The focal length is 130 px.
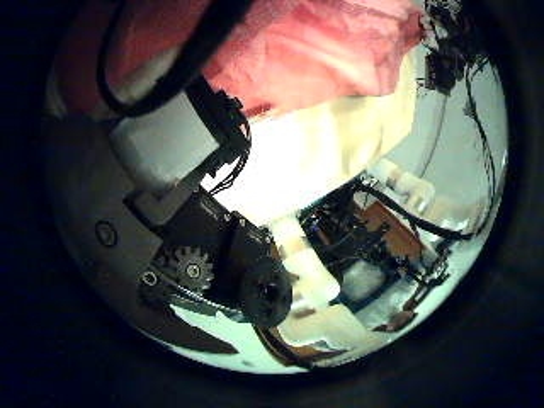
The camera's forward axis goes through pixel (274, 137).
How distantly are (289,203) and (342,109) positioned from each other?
0.278m

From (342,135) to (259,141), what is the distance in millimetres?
207

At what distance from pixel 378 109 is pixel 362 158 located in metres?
0.168

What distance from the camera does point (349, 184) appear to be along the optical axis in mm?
499

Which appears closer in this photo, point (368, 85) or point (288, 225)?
point (368, 85)

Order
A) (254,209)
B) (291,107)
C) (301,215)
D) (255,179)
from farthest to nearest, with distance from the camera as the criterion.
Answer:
1. (301,215)
2. (254,209)
3. (255,179)
4. (291,107)

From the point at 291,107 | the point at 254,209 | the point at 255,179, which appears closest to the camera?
the point at 291,107

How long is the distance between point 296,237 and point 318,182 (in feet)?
0.548

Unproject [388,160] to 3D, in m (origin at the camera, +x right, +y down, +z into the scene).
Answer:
(0.470, 0.094, 0.410)

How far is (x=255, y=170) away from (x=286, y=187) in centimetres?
10.0

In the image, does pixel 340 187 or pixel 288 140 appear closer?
pixel 288 140

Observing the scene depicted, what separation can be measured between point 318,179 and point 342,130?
14.6 centimetres

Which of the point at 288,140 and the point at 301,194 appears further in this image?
the point at 301,194

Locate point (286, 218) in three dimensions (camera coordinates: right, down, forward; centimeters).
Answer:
(3.8, 24.9, 35.6)

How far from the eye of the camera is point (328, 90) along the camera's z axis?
0.777ft

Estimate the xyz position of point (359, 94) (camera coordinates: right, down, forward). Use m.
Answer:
(0.207, -0.105, 0.266)

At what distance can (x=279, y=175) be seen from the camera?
0.281m

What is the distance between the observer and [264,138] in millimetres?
233

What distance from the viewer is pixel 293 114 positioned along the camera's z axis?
0.766 feet

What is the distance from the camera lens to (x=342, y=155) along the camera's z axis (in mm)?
328

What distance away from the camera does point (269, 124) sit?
0.226 m

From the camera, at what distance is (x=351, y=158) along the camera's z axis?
1.145 ft

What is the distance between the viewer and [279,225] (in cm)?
33.9
